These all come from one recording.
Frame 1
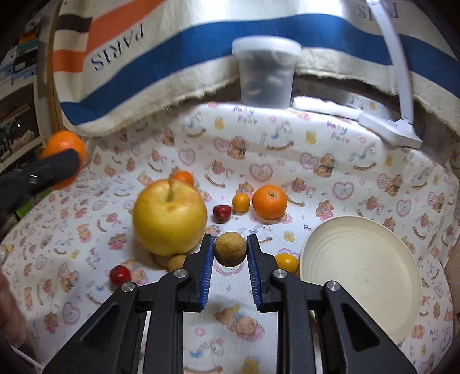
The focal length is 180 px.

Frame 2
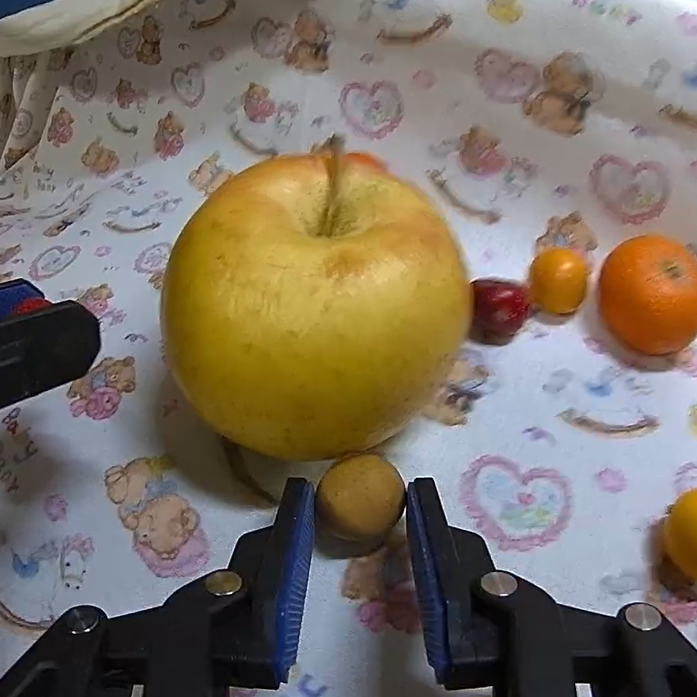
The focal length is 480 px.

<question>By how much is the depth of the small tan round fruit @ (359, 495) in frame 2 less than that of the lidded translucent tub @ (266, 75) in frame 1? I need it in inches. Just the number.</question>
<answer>3.1</answer>
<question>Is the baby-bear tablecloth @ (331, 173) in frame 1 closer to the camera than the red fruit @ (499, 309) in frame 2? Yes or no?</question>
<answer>No</answer>
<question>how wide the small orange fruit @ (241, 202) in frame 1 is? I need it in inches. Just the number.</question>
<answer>1.1</answer>
